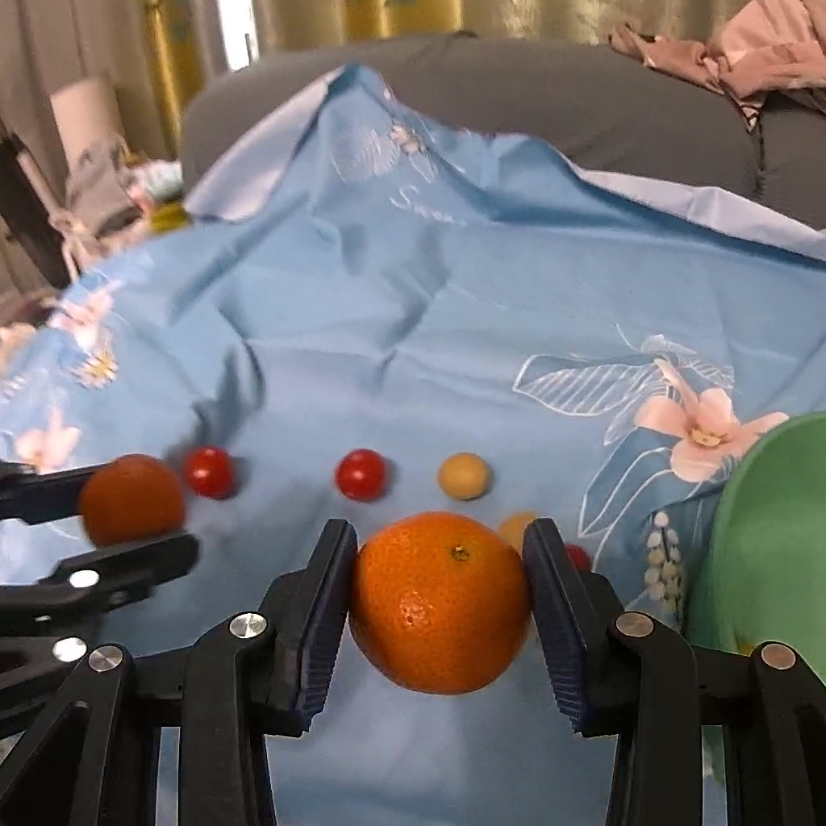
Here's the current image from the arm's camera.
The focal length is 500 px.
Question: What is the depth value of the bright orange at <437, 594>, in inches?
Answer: 3.8 inches

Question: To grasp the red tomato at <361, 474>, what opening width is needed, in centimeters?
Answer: 2.9 centimeters

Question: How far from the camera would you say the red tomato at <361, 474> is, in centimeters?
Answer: 26.4 centimeters

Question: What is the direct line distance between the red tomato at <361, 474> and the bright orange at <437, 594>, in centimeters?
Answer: 17.3 centimeters

